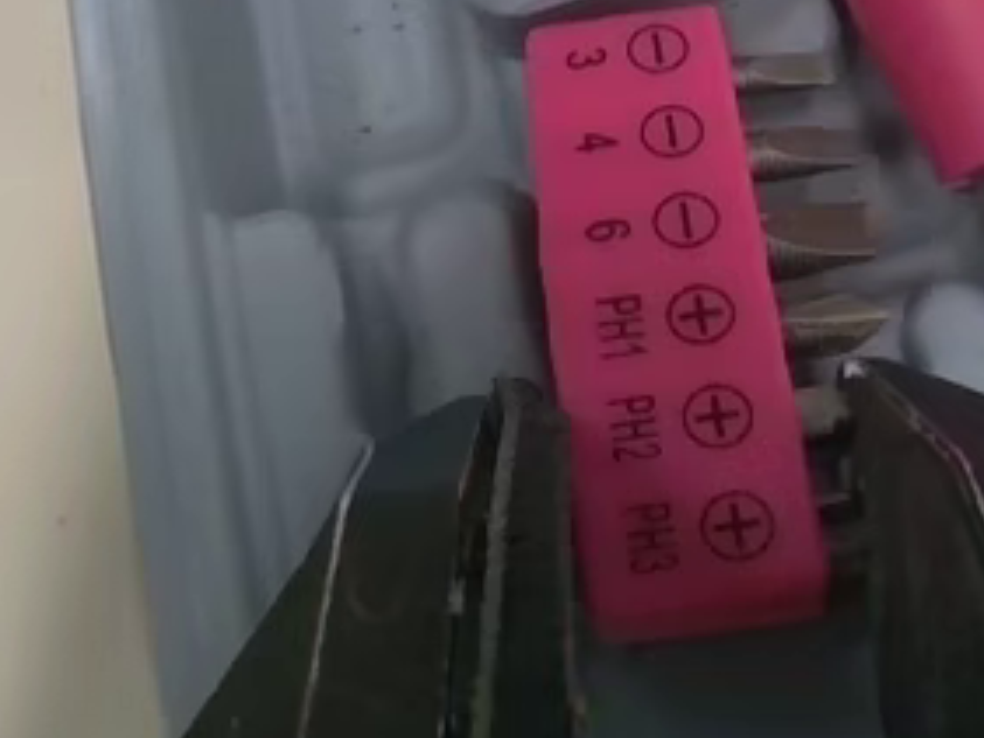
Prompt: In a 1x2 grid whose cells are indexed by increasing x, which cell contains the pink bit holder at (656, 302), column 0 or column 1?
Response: Column 1

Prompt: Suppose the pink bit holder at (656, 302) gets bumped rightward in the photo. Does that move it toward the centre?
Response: No

